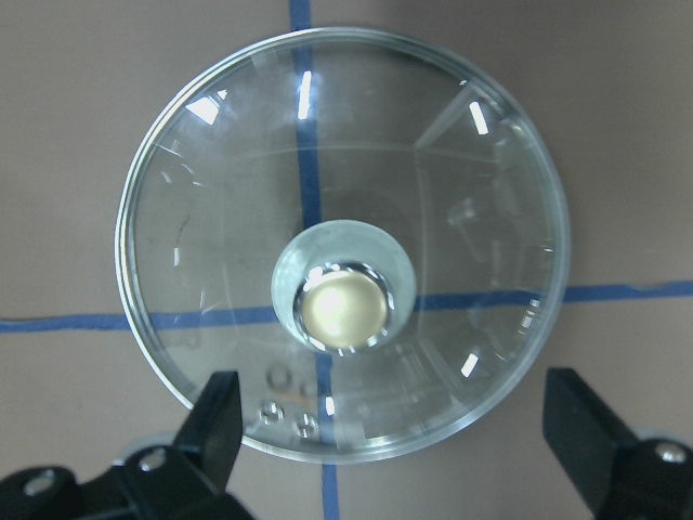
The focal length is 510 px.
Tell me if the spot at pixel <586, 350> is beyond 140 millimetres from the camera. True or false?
True.

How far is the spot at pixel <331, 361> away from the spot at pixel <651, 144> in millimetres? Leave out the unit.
208

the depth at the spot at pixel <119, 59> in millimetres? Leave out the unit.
244

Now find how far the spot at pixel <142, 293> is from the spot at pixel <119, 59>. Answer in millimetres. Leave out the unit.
120

